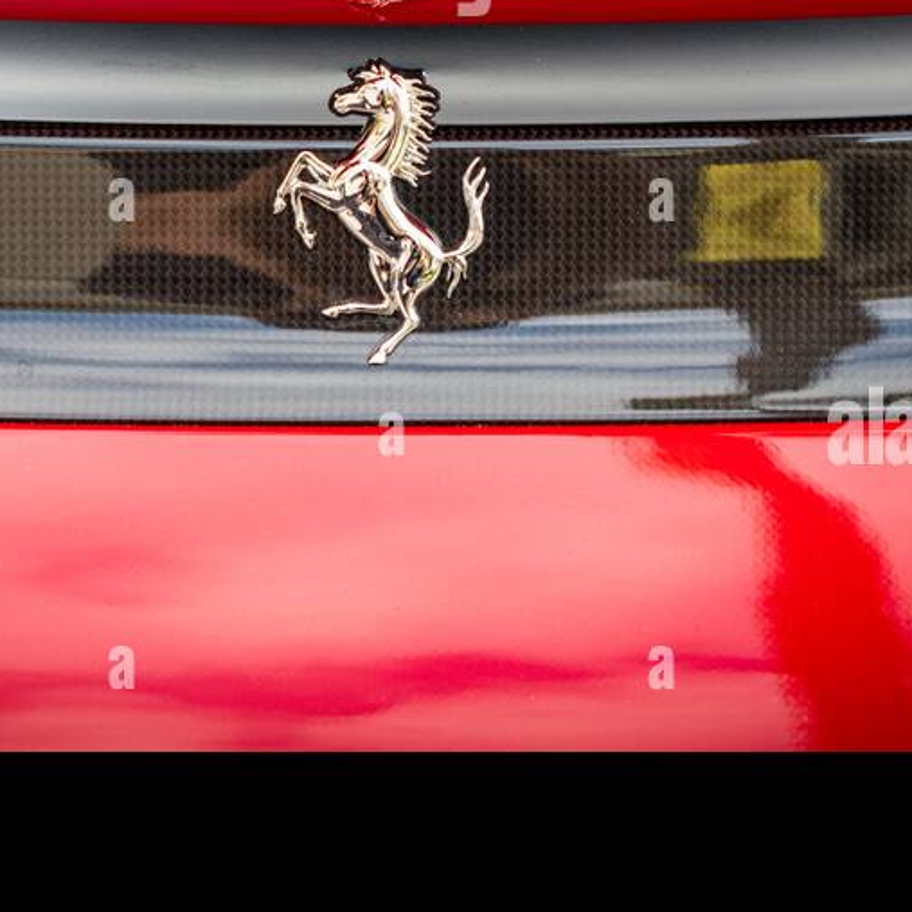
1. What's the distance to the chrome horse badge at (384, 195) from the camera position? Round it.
42 in
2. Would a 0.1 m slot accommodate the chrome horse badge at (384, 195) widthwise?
yes
